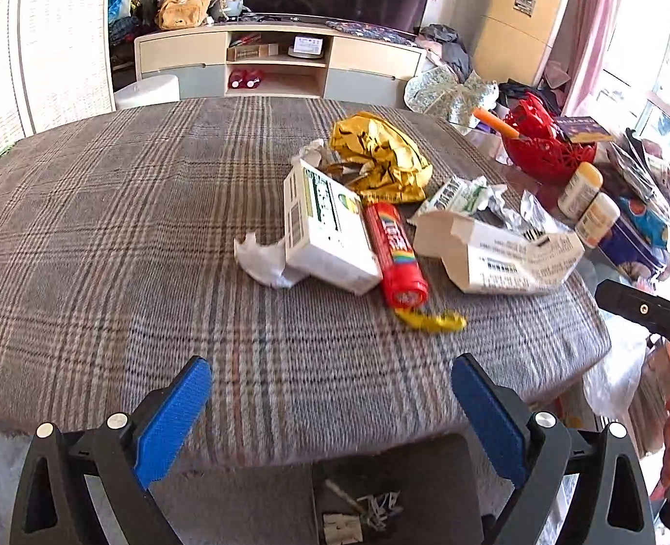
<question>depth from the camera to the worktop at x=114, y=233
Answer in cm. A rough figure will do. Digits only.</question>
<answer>21</answer>
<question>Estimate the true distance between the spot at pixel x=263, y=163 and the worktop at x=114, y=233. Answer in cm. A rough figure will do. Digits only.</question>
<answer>18</answer>
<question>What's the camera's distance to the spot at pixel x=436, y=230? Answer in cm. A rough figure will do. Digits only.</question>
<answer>24</answer>
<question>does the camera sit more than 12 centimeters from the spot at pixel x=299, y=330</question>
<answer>yes</answer>
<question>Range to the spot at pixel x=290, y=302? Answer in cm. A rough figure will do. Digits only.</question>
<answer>20</answer>
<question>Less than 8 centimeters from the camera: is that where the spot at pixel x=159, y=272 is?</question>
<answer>no</answer>
